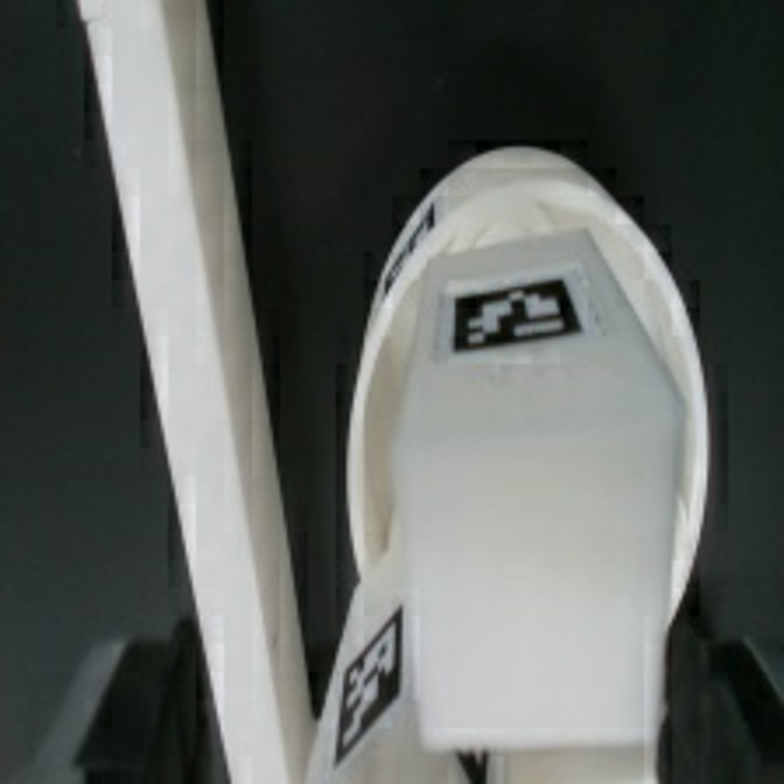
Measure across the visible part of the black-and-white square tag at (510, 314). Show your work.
Real size ≈ 2.2 cm
Endpoints: (456, 324), (573, 304)
Size in pixels = √((573 - 456)² + (324 - 304)²) = 119 px
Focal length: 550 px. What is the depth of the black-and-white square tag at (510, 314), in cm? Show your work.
Distance from the camera = focal length × real size / size in pixels = 550 × 2.2 / 119 = 10.2 cm
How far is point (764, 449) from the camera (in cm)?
18.6
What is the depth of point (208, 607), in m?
0.178
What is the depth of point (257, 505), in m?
0.180
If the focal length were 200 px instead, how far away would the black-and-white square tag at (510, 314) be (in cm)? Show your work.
Distance from the camera = focal length × real size / size in pixels = 200 × 2.2 / 119 = 3.7 cm
